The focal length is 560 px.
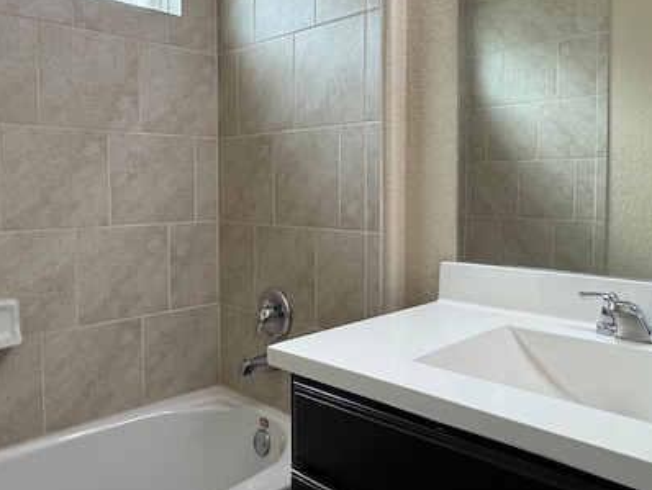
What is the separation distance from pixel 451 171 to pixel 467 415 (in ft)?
2.55

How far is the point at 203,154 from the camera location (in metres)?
1.92

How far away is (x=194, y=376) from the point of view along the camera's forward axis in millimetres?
1985

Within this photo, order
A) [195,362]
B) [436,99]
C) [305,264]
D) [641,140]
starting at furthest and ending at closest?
[195,362] → [305,264] → [436,99] → [641,140]

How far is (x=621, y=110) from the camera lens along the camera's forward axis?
1089 mm

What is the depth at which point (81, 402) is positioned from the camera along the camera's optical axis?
1.74 metres

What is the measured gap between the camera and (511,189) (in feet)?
4.25

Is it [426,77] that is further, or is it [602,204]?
[426,77]

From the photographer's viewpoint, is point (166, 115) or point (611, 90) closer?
point (611, 90)

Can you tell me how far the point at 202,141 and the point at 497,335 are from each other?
1.22 meters

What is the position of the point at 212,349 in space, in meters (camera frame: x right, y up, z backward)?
(-0.39, -0.36, -2.02)

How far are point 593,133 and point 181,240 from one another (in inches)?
51.5

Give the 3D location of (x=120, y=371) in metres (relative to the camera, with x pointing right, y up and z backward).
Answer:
(-0.63, -0.38, -1.81)

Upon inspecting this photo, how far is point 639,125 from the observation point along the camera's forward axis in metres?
1.07

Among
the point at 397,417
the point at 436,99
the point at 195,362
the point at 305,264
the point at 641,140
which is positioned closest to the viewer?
the point at 397,417

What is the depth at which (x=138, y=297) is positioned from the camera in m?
1.82

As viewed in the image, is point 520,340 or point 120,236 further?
point 120,236

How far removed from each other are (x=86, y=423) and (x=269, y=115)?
1070 millimetres

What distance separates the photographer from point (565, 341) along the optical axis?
105 centimetres

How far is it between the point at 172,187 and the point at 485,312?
1.10m

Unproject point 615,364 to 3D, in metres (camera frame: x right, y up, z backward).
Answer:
(0.51, -0.21, -0.98)

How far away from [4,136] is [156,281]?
0.61 meters

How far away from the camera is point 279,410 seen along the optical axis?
1794mm
